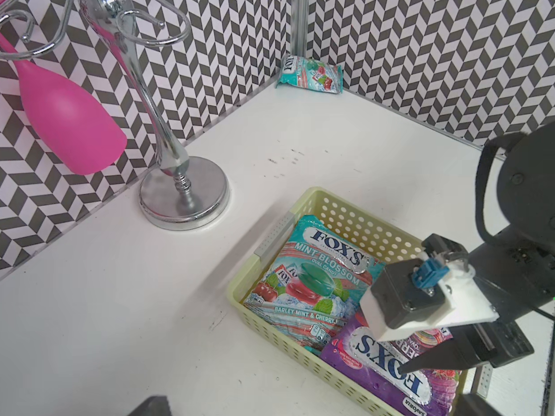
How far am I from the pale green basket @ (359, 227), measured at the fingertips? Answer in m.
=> Roughly 0.363 m
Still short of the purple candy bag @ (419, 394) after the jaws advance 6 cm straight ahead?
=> Yes
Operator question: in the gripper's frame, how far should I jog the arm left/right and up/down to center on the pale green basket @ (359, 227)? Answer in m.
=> 0.095 m right, 0.107 m down
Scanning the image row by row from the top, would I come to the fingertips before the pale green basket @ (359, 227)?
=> No
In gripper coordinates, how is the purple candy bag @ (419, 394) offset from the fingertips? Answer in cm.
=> 13.0 cm right, 19.9 cm down, 14.8 cm forward
